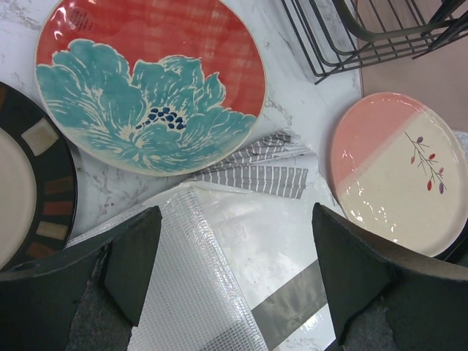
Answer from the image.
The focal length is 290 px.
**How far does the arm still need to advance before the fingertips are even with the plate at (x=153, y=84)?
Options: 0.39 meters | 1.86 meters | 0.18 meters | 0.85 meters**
0.18 meters

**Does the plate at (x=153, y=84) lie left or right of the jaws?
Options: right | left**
left

